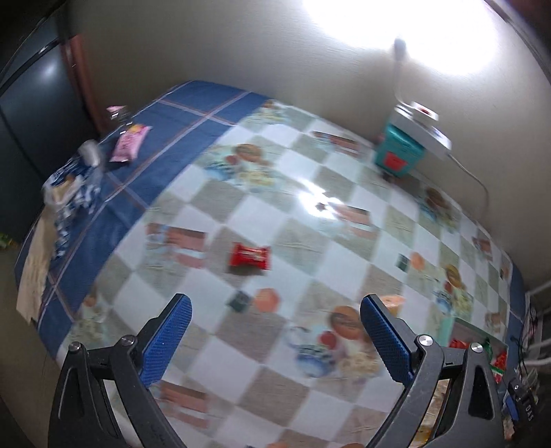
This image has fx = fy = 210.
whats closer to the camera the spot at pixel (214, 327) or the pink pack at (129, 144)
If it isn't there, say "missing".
the spot at pixel (214, 327)
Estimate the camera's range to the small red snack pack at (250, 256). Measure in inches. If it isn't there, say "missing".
9.8 inches
